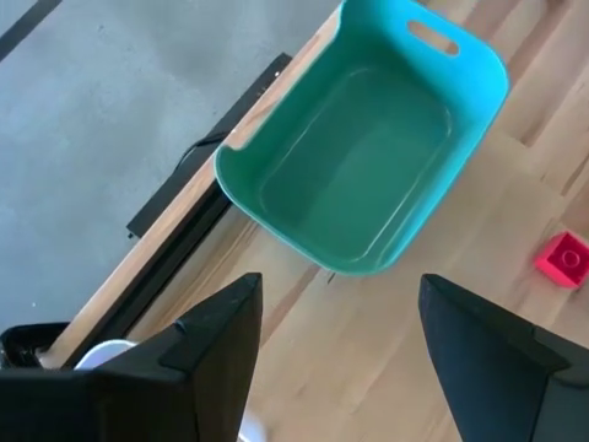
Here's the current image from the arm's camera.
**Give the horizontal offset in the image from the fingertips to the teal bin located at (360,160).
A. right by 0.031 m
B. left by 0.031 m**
A.

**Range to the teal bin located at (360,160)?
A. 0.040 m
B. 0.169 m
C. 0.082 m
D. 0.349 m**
D.

